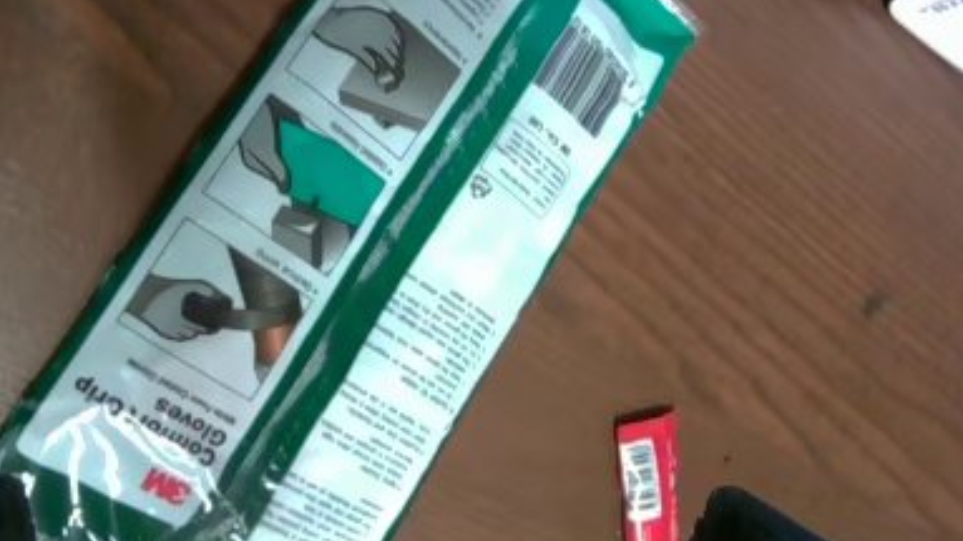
Query: What is the distance that the fingertips are from the red packet (centimetres)?
Result: About 27.8 cm
Query: how far left-right is the white barcode label at (644, 499) relative to the hand
Give it in centimetres.
Result: Right: 11.7 cm
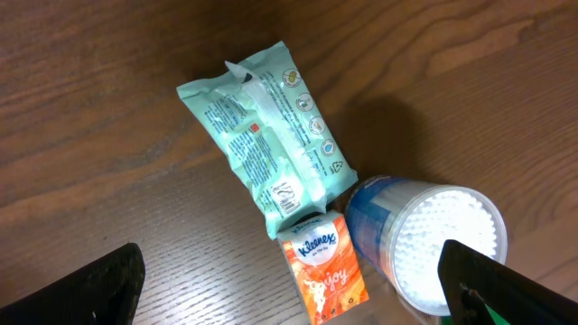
Query: What is the distance that the fingertips are from the mint wipes pack at (251, 105) (centimetres)?
Result: About 13.1 cm
Query: how far left-right is the barcode relative to the hand
Give it in centimetres.
Result: Left: 0.2 cm
